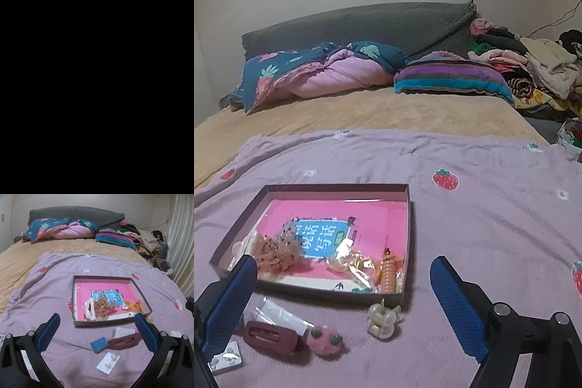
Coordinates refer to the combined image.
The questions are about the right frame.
> What's the z-distance of the point at (254,366) from the camera in millimetres? No need to be exact.
204
> Range to the bed at (346,114) in millimetres? No need to be exact.
937
> Which is closer: the point at (223,4), the shallow box at (371,218)?
shallow box at (371,218)
> How distant is the point at (224,294) from the bed at (346,114) in millimetres? No need to be exact.
947
> 600 mm — is the point at (266,121) closer than that to the camera? Yes or no?
No
